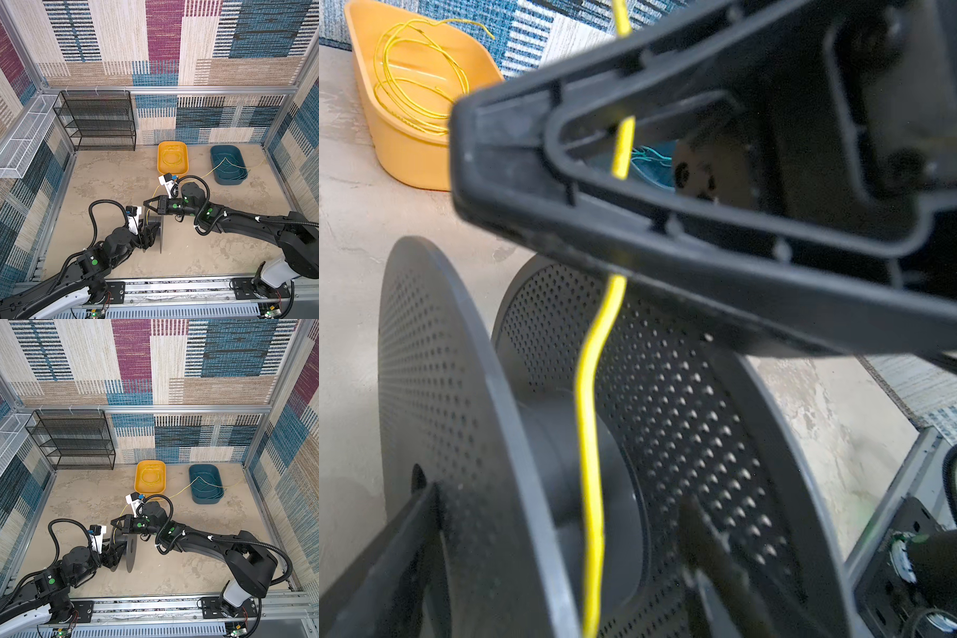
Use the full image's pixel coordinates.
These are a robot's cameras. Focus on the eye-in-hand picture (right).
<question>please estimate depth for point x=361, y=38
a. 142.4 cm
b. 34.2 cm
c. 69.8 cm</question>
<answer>b</answer>
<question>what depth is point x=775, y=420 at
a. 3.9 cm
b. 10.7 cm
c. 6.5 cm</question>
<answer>b</answer>
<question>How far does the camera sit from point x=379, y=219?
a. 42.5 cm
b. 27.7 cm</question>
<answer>b</answer>
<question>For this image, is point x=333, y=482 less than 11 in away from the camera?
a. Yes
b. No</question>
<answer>a</answer>
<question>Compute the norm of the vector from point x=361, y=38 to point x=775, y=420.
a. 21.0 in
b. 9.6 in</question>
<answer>a</answer>
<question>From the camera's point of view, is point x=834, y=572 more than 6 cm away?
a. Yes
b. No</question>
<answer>a</answer>
